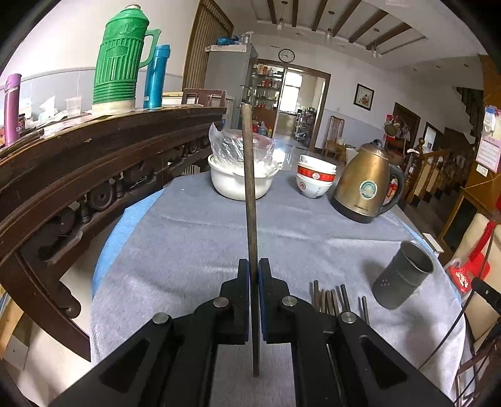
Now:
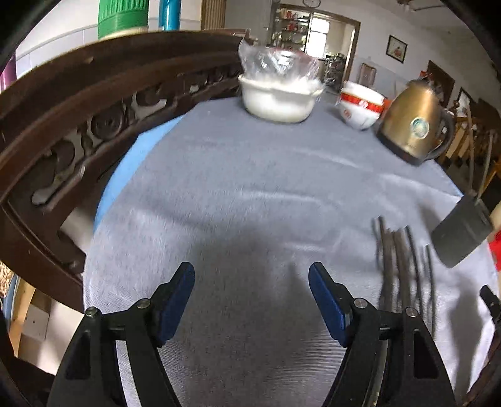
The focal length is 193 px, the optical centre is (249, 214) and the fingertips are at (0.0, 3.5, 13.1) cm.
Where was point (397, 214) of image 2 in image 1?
[337, 274]
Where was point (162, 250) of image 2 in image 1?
[150, 308]
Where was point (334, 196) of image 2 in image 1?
[280, 267]
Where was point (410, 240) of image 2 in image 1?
[344, 295]
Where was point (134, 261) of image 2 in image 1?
[129, 314]
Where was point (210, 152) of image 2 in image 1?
[183, 231]
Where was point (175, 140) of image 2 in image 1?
[155, 217]
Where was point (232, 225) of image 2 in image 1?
[199, 293]
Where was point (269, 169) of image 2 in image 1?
[228, 248]
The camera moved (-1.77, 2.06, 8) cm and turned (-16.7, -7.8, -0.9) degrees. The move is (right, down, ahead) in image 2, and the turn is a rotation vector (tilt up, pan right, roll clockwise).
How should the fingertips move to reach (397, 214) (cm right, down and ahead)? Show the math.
In image 1: (337, 274)
Lens distortion: too large to triangulate
Depth by eye ≈ 21.8 cm
Right of the camera ≈ 21.3 cm
Down from the camera ≈ 0.1 cm
From the fingertips = (right, down, depth) - fingertips = (21.3, 0.1, 21.8) - (0.0, 3.5, 13.1) = (21.3, -3.4, 8.7) cm
Would closing now pinch that exact spot? no
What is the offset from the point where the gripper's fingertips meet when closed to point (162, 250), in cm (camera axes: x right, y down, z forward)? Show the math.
In image 1: (150, 308)
Lens distortion: too large to triangulate
Depth by eye ≈ 16.0 cm
Right of the camera ≈ -8.0 cm
Down from the camera ≈ 3.3 cm
From the fingertips = (right, down, depth) - fingertips = (-8.0, 3.3, 16.0) - (0.0, 3.5, 13.1) = (-8.0, -0.2, 2.9) cm
Would closing now pinch that exact spot? no
